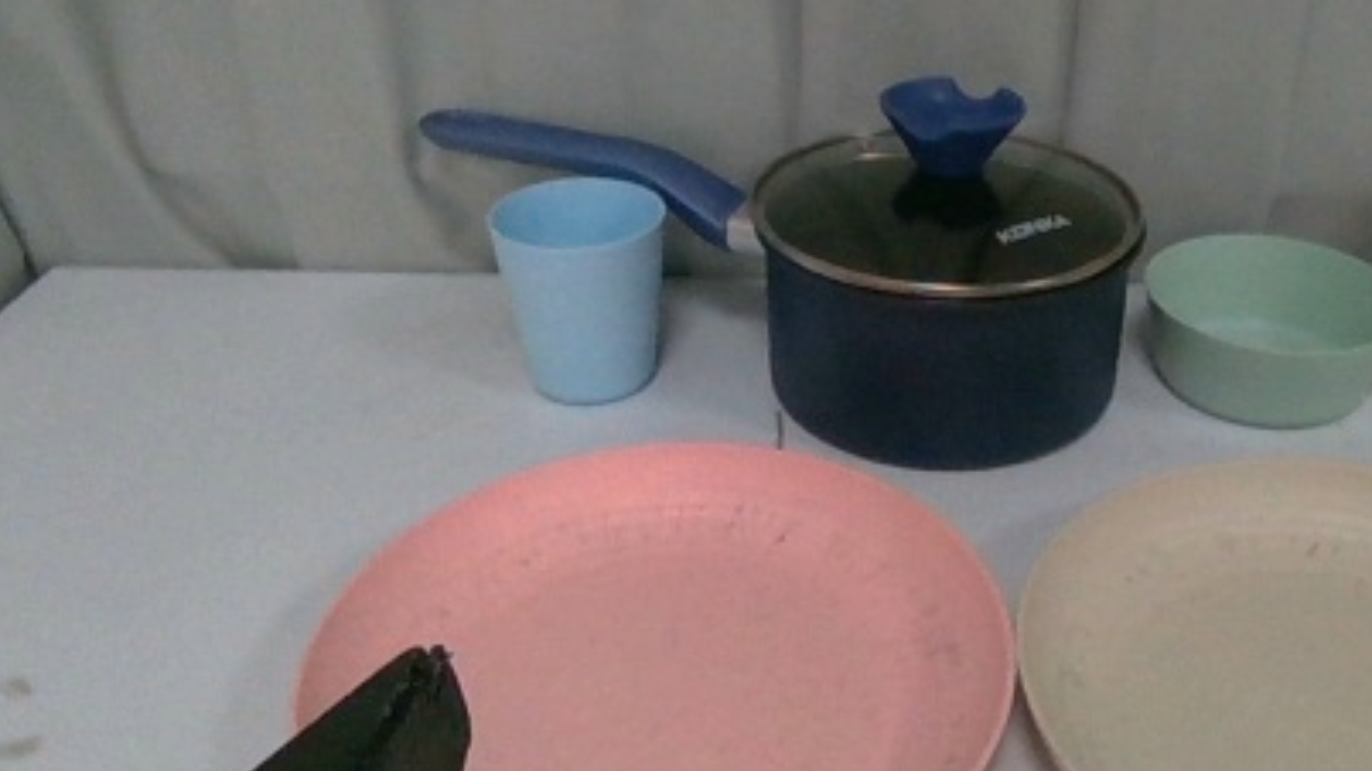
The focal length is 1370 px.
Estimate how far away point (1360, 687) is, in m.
0.457
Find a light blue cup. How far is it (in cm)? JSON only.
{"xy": [575, 237], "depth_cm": 62.2}
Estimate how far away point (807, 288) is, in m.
0.553
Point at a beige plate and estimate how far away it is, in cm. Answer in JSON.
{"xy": [1302, 670], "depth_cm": 46.4}
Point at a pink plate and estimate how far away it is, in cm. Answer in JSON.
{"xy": [735, 660], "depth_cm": 47.3}
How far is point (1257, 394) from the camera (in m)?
0.598
